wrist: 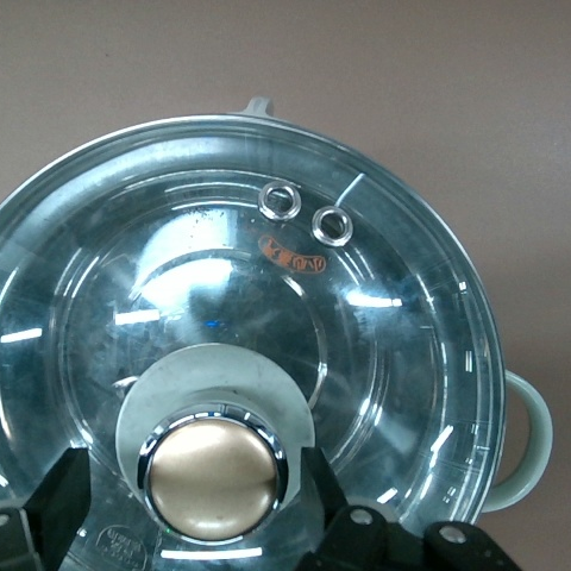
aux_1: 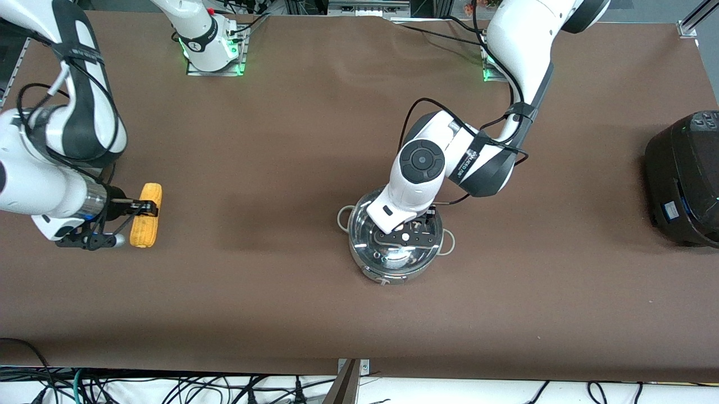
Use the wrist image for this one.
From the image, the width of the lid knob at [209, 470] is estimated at 0.038 m.
